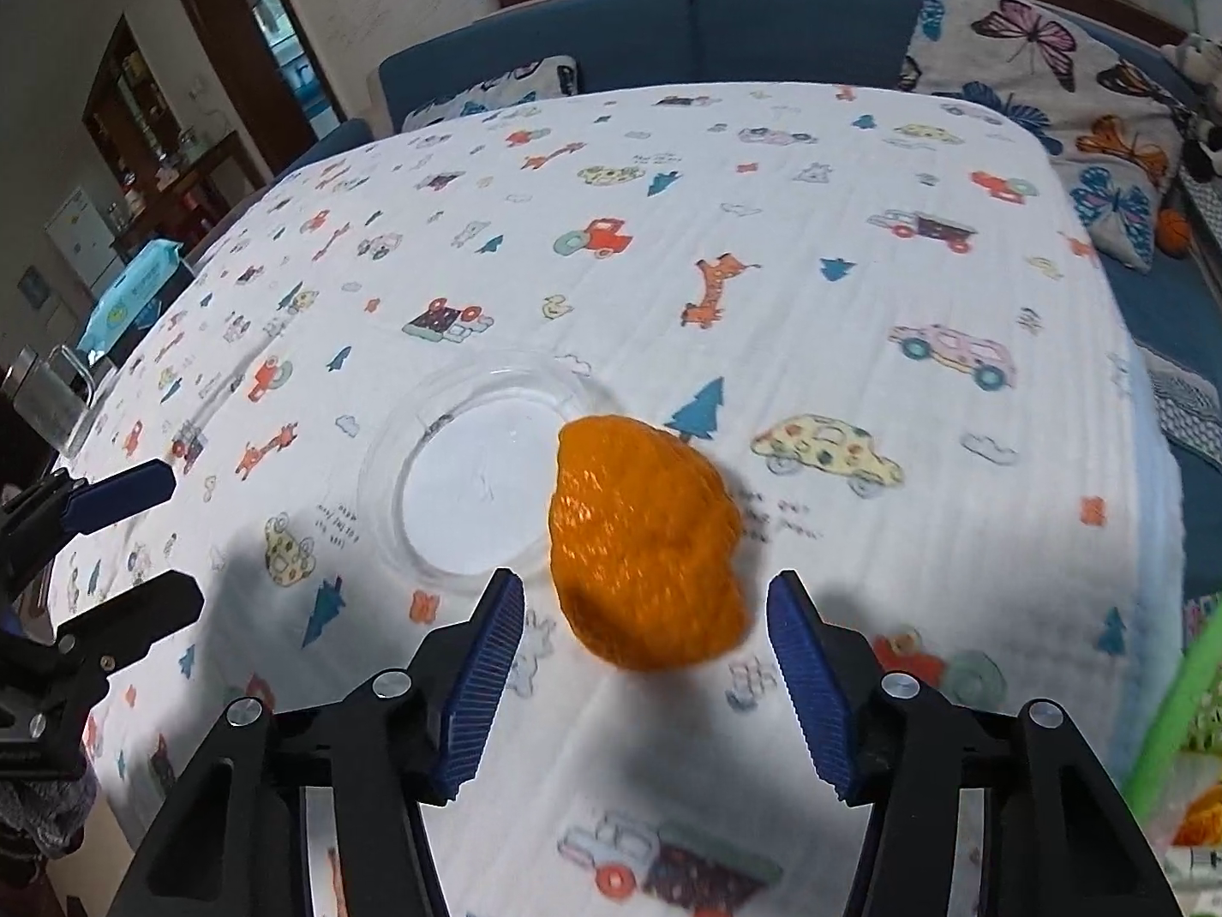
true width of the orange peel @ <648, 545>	0.05 metres
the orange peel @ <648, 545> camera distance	0.13 metres
